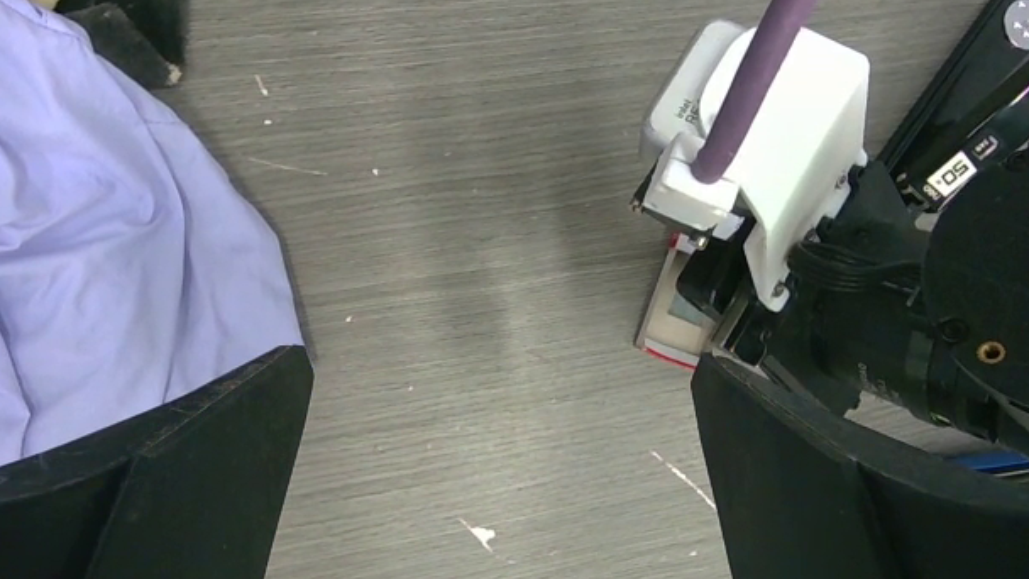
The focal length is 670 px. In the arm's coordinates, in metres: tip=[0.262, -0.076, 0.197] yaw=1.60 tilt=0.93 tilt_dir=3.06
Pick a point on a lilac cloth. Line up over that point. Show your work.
Lilac cloth: at (127, 280)
Spot straight below the gripper: (447, 336)
Error right in the picture ≈ -0.136 m
Error up in the picture ≈ 0.024 m
Picture right, in the arm's axes = (cos(yaw), sin(yaw)) = (cos(1.60), sin(1.60)) = (-0.029, 1.000)
Picture up, in the arm's axes = (-sin(yaw), cos(yaw)) = (-1.000, -0.029)
Move = error right × picture right + error up × picture up = -0.136 × (-0.029, 1.000) + 0.024 × (-1.000, -0.029) = (-0.020, -0.137) m
Target = tip + move = (0.262, -0.076) + (-0.020, -0.137) = (0.242, -0.213) m
Distance to move = √((-0.020)² + (-0.137)²) = 0.138 m
Lined up to begin with (within 0.02 m)? 0.138 ≥ 0.02, so no
